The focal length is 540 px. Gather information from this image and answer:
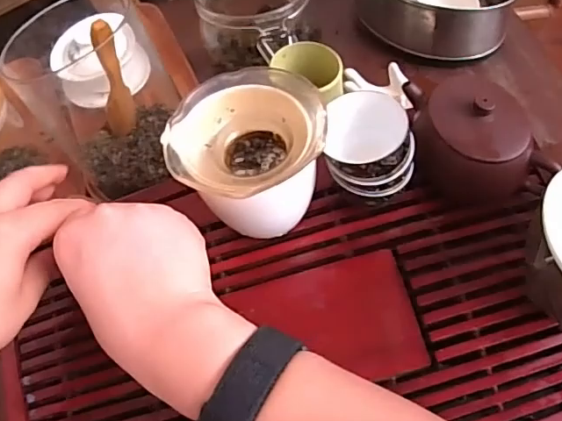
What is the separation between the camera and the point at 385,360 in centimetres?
31.6

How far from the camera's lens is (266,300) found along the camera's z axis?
1.132 ft

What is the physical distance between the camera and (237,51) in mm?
493

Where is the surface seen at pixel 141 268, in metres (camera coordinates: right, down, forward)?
(-0.065, 0.027, 0.246)

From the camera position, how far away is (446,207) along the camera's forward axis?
1.158 feet

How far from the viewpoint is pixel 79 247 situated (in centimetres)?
25.6

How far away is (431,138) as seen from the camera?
352 millimetres

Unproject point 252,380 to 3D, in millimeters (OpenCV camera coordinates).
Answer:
(-11, 71, 218)

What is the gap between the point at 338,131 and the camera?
0.330 metres

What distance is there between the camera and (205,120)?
306 millimetres

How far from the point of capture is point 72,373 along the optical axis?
1.100 feet
